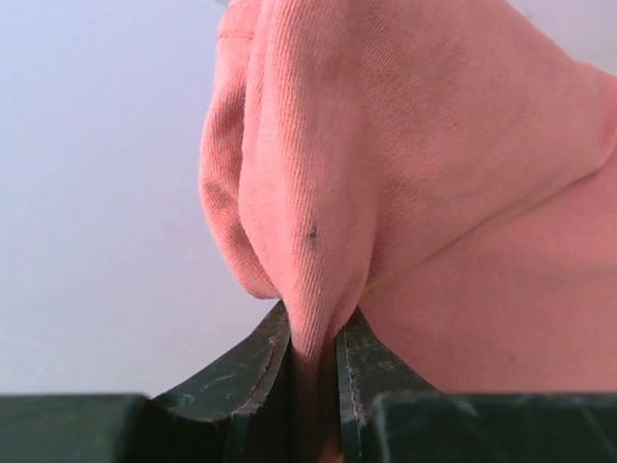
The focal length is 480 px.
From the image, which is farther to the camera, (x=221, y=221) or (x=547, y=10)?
(x=547, y=10)

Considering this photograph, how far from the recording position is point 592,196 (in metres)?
0.20

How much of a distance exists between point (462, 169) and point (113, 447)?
134 mm

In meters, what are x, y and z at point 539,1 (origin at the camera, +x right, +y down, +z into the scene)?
(0.139, -0.138, 0.281)

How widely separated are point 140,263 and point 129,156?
0.281 ft

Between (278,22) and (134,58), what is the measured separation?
31.3 centimetres

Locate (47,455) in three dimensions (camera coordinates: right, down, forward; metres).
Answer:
(-0.017, 0.015, 0.032)

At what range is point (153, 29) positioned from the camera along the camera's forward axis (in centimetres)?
38.3

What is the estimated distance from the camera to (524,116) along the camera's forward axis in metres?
0.15

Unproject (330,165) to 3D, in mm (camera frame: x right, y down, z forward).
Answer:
(5, -15, 113)

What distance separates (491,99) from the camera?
0.14m

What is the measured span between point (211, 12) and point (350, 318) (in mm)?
366

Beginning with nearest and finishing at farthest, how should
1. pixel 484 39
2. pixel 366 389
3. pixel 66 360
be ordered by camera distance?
pixel 366 389, pixel 484 39, pixel 66 360

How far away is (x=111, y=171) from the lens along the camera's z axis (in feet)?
1.24

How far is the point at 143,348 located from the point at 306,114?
0.35 metres

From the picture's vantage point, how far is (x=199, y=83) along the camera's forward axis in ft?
1.34

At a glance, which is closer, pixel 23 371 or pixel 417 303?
pixel 417 303

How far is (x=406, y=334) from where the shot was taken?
159 millimetres

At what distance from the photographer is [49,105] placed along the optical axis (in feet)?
1.14

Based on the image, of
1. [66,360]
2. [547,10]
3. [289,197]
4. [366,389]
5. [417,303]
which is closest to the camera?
[366,389]

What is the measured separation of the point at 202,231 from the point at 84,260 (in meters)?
0.10

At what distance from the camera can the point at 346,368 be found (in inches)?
3.44

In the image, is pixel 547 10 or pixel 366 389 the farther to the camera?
pixel 547 10
